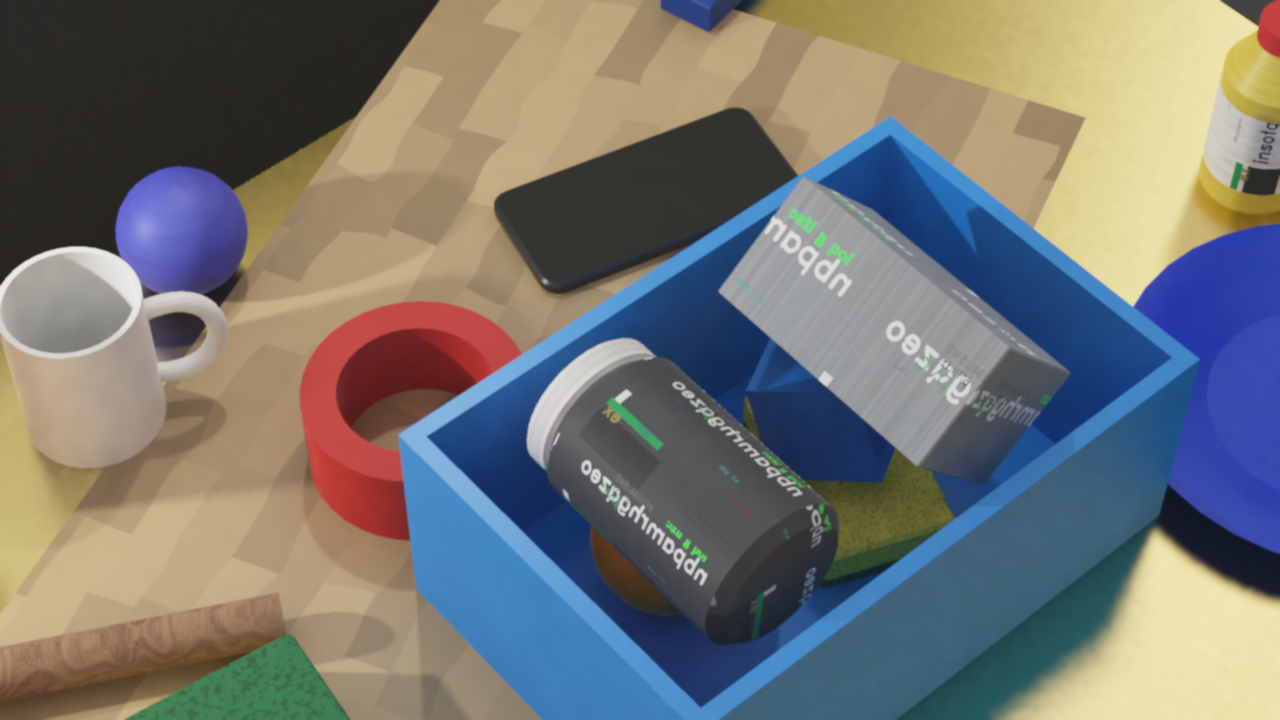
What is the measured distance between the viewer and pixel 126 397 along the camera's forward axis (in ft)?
4.173

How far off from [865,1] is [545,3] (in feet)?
0.599

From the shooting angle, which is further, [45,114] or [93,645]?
[45,114]

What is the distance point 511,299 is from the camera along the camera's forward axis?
1.368 meters

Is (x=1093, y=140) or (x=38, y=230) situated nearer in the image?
(x=1093, y=140)

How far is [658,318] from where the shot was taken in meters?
1.235

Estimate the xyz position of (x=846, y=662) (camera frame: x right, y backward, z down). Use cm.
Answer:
(8.8, -112.5, 12.9)

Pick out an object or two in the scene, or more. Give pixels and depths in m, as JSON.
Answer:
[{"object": "jar", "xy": [683, 491], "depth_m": 1.106}, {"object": "phone", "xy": [641, 199], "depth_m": 1.401}]

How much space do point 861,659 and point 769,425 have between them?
0.140 metres

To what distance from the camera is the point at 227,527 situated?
4.189 feet

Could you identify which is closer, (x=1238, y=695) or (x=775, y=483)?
(x=775, y=483)

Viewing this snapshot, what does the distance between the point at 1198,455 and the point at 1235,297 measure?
0.353ft

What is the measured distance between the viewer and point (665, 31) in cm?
149.3

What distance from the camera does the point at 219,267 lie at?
1336mm

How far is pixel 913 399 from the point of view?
1139 mm

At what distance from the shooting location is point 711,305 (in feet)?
4.137

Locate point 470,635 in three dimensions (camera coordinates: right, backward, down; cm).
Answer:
(-7.9, -122.7, 12.8)

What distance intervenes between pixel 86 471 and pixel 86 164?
0.545 m
